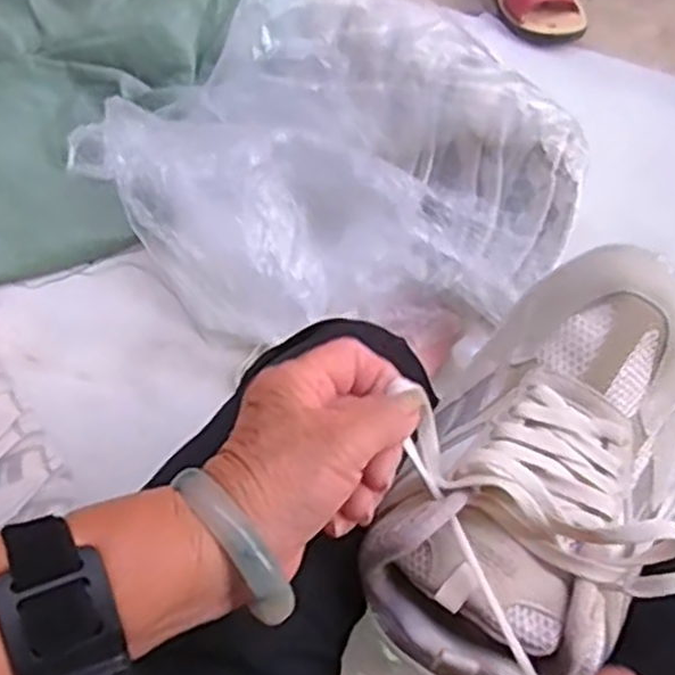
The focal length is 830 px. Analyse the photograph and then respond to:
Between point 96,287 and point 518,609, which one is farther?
point 96,287

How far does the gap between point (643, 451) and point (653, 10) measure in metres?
0.872

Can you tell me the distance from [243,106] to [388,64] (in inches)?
5.93

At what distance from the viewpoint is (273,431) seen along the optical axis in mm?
311

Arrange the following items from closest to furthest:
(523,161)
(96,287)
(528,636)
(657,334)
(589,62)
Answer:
(528,636) → (657,334) → (523,161) → (96,287) → (589,62)

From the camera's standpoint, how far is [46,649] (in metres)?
0.256

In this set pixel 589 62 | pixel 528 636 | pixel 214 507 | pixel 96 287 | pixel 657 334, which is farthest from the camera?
pixel 589 62

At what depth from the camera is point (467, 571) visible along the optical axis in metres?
0.357

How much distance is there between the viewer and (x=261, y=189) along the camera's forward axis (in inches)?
29.13

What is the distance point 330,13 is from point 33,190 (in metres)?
0.384

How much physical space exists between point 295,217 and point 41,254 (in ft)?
1.073

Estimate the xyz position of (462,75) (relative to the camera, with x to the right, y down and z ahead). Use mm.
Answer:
(121, -254, 831)

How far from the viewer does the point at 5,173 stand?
96.5cm

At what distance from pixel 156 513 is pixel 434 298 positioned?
1.915 ft

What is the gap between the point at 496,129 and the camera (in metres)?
0.820

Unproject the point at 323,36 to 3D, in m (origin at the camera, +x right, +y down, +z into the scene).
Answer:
(-0.014, -0.303, 0.862)

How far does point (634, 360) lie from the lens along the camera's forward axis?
38.9 cm

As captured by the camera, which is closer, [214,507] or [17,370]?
[214,507]

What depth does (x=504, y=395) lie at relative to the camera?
0.395 metres

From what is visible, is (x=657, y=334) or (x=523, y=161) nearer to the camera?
(x=657, y=334)

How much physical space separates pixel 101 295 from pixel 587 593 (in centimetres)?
71.3

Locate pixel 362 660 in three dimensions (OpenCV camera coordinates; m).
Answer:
(0.021, 0.271, 0.685)

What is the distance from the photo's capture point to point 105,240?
92.8 centimetres
